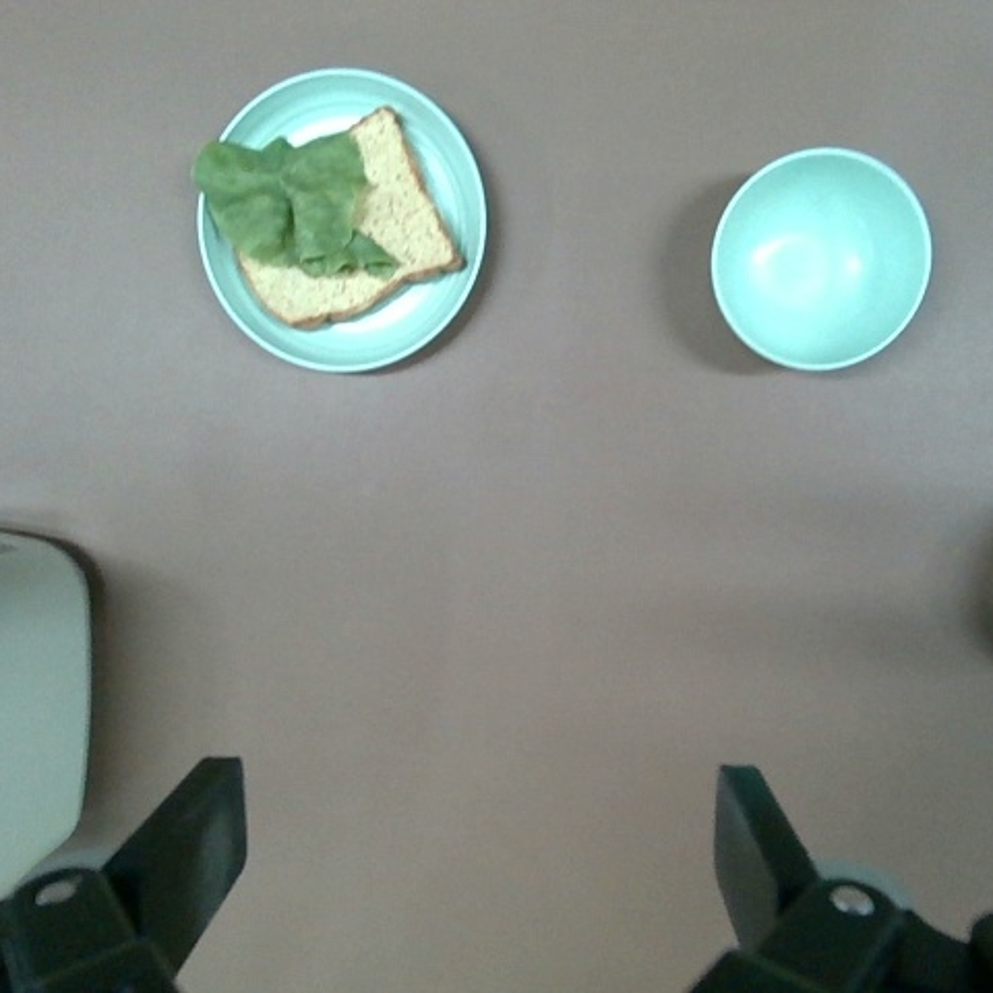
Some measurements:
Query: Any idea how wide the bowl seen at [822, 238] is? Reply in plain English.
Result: I'd estimate 0.134 metres.
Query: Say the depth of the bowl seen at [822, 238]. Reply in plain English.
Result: 0.537 metres from the camera.
